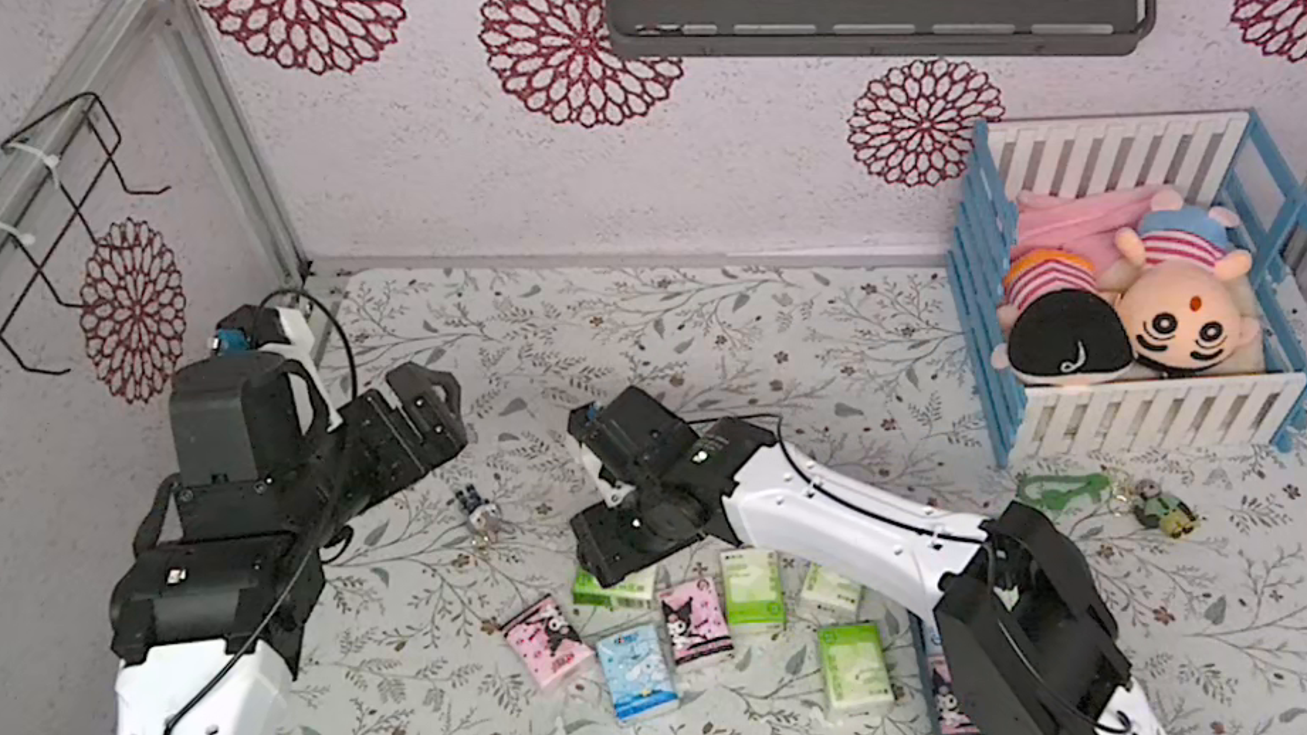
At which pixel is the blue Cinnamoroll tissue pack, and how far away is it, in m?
(637, 671), 0.899 m
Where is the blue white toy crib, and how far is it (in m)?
(1229, 158), 1.125 m
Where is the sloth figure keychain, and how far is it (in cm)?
(1155, 507), 101.4 cm
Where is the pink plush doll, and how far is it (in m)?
(1066, 241), 1.140 m
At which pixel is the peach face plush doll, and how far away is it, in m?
(1185, 308), 1.002 m
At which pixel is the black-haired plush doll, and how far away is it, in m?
(1063, 331), 1.019 m
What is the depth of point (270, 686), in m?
0.493
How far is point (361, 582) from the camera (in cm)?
98.1
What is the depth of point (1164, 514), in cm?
100.7
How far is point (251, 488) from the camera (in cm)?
54.3
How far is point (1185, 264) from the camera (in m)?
1.046
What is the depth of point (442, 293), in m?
1.215
